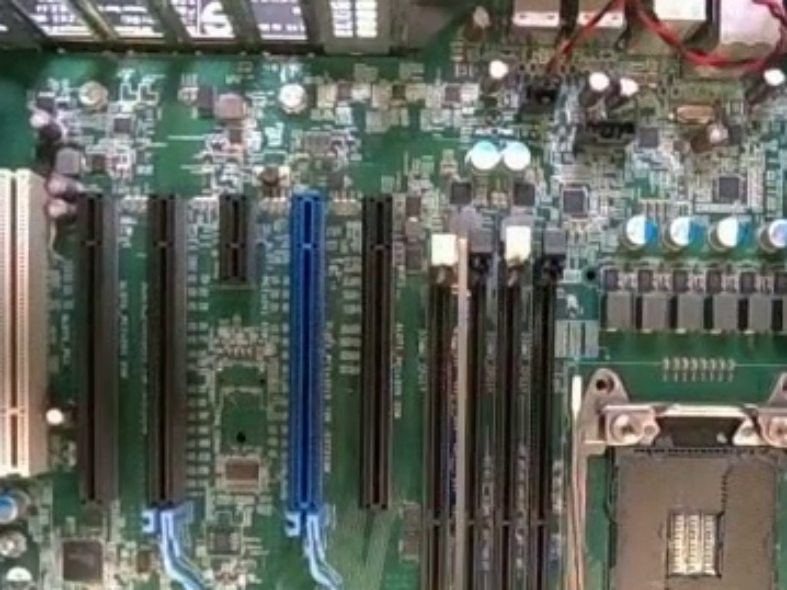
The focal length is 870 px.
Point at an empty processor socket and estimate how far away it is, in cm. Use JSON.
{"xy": [693, 551], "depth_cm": 25.6}
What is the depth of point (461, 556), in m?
0.252
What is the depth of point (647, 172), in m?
0.251
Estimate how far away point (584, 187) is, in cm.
25.1
